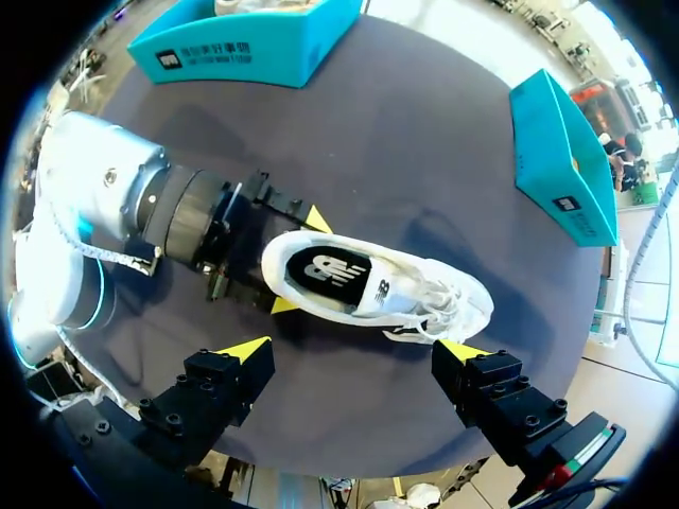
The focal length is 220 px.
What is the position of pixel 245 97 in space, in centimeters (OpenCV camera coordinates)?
(-16.6, -25.1, 24.3)

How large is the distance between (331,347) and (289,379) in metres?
0.077

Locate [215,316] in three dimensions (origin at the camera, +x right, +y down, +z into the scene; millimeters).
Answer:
(-182, 73, 247)

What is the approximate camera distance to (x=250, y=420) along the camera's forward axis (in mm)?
254

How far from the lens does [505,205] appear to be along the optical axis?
323 millimetres

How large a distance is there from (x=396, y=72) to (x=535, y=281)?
47.8 centimetres

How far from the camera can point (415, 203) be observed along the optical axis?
291 millimetres

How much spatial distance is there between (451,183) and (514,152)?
211 millimetres

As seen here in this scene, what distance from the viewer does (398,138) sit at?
11.24 inches

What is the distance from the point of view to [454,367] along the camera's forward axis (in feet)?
0.287

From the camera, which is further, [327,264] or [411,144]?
[411,144]

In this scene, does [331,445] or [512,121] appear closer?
[331,445]

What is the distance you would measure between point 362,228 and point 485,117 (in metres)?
0.350

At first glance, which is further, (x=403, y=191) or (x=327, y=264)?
(x=403, y=191)

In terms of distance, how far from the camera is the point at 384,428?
292 millimetres

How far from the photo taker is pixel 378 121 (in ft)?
0.918

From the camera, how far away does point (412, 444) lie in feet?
0.994

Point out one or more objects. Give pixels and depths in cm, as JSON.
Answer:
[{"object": "insole", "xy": [325, 271], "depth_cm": 23.3}, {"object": "tongue", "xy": [388, 290], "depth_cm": 18.6}]
